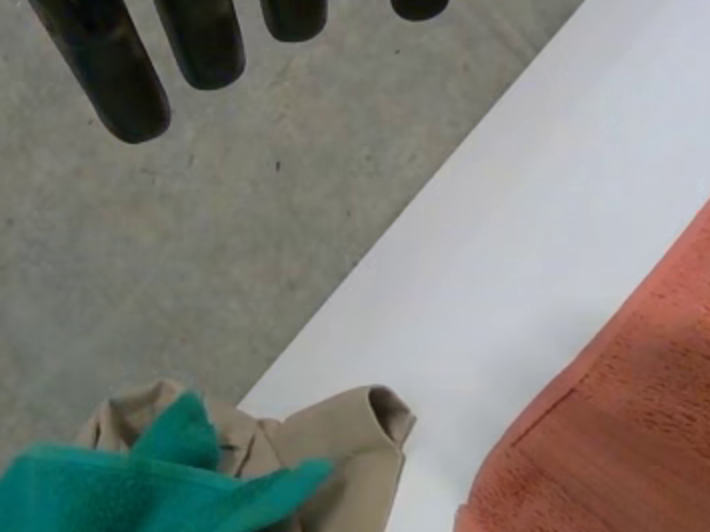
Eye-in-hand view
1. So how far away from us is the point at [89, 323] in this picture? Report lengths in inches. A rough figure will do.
25
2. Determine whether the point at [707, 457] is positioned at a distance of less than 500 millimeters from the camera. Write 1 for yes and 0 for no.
1
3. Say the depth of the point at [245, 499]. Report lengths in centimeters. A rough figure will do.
34
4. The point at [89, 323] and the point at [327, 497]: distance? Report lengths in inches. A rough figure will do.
13
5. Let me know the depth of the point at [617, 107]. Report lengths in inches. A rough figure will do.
17
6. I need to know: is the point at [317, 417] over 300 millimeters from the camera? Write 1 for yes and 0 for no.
1
